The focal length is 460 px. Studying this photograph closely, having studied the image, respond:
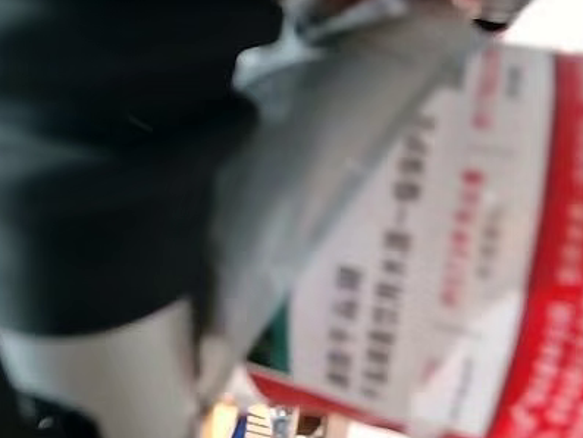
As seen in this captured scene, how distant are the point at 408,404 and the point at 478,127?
0.052 m

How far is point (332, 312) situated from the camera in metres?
0.084

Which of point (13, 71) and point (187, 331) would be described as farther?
point (187, 331)

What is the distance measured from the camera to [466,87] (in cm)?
7.9

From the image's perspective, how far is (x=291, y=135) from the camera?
0.263 ft

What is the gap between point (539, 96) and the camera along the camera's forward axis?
77 millimetres

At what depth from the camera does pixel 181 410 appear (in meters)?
0.085

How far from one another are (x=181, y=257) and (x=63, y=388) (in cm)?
2.9

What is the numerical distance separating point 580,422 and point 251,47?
8.0 cm

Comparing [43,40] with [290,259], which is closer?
[43,40]

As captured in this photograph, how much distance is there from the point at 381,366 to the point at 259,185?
0.040 metres

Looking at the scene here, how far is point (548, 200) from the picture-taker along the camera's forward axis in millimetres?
74

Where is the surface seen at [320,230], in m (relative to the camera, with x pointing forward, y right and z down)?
(0.080, 0.005, 0.002)

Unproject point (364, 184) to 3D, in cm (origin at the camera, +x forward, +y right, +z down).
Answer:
(7.9, 1.3, -0.6)

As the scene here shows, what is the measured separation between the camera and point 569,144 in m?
0.075

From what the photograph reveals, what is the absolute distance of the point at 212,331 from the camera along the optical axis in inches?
3.44

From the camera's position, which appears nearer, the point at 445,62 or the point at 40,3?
the point at 40,3

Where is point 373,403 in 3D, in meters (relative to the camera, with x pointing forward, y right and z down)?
(0.087, 0.016, 0.036)

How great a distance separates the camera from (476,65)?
8.0 centimetres

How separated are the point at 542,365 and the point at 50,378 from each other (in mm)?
79
